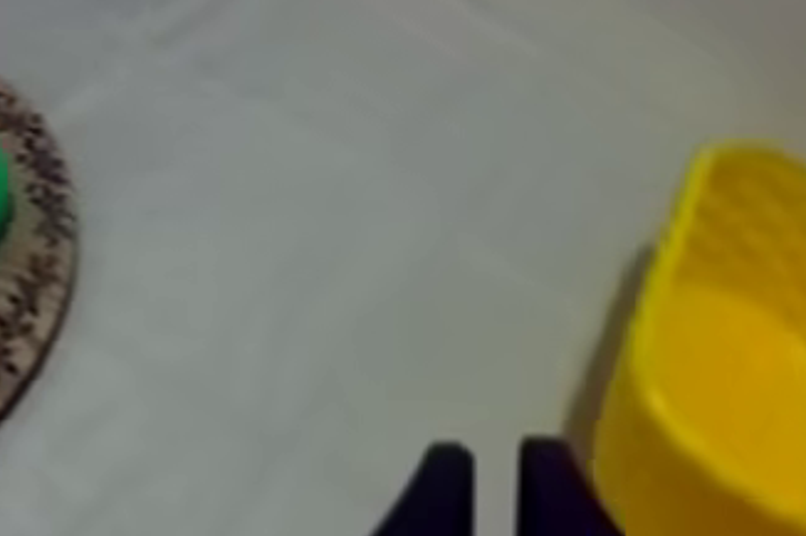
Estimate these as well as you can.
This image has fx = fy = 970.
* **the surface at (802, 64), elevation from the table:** 2.9 inches.
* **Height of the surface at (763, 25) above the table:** 3.2 inches.
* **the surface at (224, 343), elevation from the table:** 0.0 inches.
